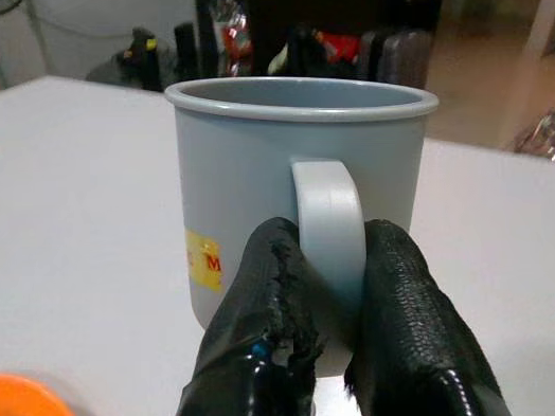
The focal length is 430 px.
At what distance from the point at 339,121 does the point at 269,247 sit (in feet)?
0.115

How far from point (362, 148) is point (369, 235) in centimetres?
2.6

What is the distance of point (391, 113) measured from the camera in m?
0.101

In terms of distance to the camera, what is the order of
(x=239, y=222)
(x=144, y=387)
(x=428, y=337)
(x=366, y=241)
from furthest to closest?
(x=144, y=387) → (x=239, y=222) → (x=366, y=241) → (x=428, y=337)

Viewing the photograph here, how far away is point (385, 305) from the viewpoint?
0.066m

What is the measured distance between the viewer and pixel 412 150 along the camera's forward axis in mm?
120

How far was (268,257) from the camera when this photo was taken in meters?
0.074

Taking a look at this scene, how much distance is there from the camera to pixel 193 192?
0.412ft

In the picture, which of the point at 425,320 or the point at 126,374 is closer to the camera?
the point at 425,320

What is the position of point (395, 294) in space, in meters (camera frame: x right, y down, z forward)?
(0.018, 0.013, 0.066)

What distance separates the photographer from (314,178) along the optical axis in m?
0.089

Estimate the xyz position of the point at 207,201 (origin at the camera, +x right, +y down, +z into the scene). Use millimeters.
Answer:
(-20, -2, 122)

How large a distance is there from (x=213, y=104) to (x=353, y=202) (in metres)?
0.045

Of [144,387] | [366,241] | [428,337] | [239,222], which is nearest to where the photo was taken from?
[428,337]

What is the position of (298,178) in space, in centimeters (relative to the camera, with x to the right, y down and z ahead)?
(0.4, -0.6, 8.9)

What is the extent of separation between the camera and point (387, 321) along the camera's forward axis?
64 mm

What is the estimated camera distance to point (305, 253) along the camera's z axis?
7.9cm

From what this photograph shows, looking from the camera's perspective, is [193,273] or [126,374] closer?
[193,273]

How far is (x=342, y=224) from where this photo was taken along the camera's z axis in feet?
0.260

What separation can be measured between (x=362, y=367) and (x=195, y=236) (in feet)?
0.246

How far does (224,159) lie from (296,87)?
80 mm

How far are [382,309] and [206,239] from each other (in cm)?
7.4

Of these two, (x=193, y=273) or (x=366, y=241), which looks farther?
(x=193, y=273)
